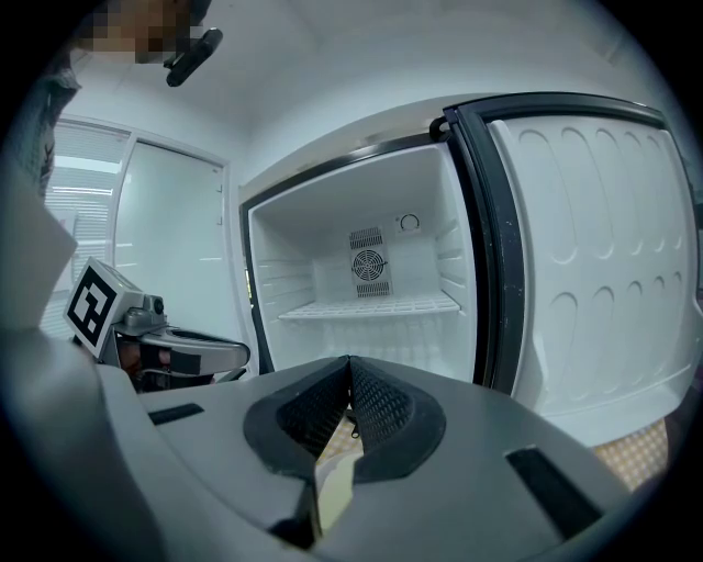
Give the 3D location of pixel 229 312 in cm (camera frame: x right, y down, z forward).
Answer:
(-109.9, 31.9, 128.1)

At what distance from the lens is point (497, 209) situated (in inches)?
4.91

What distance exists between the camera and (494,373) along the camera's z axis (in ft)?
0.46

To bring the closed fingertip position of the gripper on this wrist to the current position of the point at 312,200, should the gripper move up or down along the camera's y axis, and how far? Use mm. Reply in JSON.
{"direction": "up", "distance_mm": 202}

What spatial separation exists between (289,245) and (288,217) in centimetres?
8.1

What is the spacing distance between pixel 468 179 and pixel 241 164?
2.08 m

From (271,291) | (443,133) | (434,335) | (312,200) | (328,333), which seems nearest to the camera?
(443,133)

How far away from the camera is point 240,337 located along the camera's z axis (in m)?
1.34

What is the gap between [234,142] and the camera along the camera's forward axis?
1249 mm

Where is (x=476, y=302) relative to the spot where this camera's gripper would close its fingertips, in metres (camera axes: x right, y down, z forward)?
(0.170, -0.020, 0.079)

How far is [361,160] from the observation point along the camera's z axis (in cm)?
21.9

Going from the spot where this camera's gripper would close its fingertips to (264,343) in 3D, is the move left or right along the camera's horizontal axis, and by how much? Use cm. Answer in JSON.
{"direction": "left", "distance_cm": 18.2}

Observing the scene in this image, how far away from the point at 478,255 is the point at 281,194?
326 millimetres

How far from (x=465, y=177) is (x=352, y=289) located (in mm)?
367

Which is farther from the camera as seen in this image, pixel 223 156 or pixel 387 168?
pixel 223 156

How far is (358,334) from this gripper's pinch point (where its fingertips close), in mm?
383

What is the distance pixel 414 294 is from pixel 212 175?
191.1cm

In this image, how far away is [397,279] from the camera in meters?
0.42

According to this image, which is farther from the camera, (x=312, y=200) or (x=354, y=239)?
(x=354, y=239)

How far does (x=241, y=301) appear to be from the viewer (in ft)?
4.52

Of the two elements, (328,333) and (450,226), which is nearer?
(450,226)

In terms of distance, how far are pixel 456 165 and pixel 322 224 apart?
0.35m

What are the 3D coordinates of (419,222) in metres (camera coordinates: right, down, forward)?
(0.169, -0.136, 0.386)

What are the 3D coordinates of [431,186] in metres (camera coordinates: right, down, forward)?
(0.146, -0.166, 0.265)

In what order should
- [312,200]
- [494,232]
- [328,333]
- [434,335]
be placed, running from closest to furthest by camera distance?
[494,232], [312,200], [434,335], [328,333]

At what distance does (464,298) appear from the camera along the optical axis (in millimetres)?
206

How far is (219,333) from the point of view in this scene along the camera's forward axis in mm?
1175
